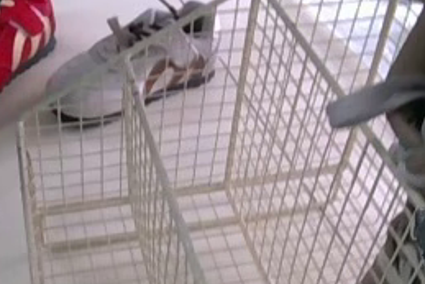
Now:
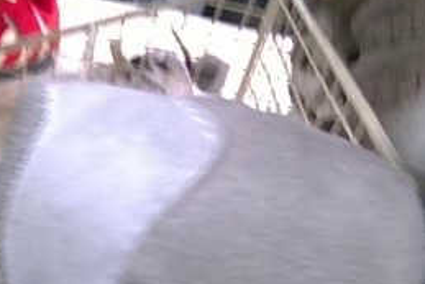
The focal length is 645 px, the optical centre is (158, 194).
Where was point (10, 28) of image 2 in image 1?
[19, 31]
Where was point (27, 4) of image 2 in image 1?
[24, 3]
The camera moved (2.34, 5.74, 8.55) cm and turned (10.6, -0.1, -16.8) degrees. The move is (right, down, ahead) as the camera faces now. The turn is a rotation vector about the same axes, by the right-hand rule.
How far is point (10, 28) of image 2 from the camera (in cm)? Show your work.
In image 1: (19, 31)
Lens distortion: small
Without the rotation = (19, 31) rotated by (-10.6, 0.1, 16.8) degrees = (59, 120)
Shift in y = 120 - 28 = 92 px
Pixels from centre = 120 - 194 = -74 px
Depth = (focal length * move down - pixels from centre * move ahead) / shift = (645 * 5.74 - (-74) * 8.55) / 92 = (3702.3 - (-632.7)) / 92 = 4335 / 92 = 47.1 cm
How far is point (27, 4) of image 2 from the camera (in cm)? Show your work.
In image 1: (24, 3)
Lens distortion: small
Without the rotation = (24, 3) rotated by (-10.6, 0.1, 16.8) degrees = (72, 97)
Shift in y = 97 - 4 = 93 px
Pixels from centre = 97 - 194 = -97 px
Depth = (focal length * move down - pixels from centre * move ahead) / shift = (645 * 5.74 - (-97) * 8.55) / 93 = (3702.3 - (-829.35)) / 93 = 4531.65 / 93 = 48.7 cm
